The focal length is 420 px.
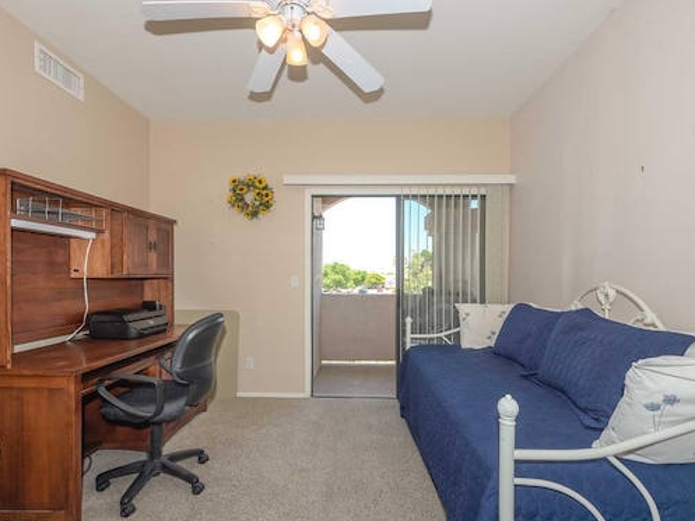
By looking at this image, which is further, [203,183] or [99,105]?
[203,183]

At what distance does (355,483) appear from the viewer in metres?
2.27

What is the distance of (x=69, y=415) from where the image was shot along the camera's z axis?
1.85 metres

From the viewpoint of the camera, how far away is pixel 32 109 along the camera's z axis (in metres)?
2.50

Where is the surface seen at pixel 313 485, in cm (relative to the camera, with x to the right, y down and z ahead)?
(-19, 125, 226)

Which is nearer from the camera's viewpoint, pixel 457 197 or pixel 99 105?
pixel 99 105

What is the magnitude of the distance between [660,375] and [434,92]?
2.77 m

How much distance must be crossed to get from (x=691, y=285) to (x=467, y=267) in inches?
84.3

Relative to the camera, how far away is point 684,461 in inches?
47.3

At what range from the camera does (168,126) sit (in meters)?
4.02

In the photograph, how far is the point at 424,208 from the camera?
390 cm

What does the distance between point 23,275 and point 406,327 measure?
2837mm

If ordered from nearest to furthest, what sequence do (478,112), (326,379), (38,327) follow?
(38,327), (478,112), (326,379)

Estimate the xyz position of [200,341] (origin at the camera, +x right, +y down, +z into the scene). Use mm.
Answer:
(-794, 440, 2221)

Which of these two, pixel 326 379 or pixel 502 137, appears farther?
pixel 326 379

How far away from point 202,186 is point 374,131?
1717mm

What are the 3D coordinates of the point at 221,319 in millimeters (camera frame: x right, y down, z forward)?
(-719, 338, 2353)

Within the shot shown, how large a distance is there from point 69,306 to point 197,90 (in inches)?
74.0

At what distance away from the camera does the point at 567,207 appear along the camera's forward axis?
285 cm

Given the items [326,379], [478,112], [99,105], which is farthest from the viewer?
[326,379]

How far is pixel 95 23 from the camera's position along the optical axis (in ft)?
8.01

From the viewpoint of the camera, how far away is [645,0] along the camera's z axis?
6.77 feet

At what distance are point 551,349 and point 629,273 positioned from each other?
595 millimetres
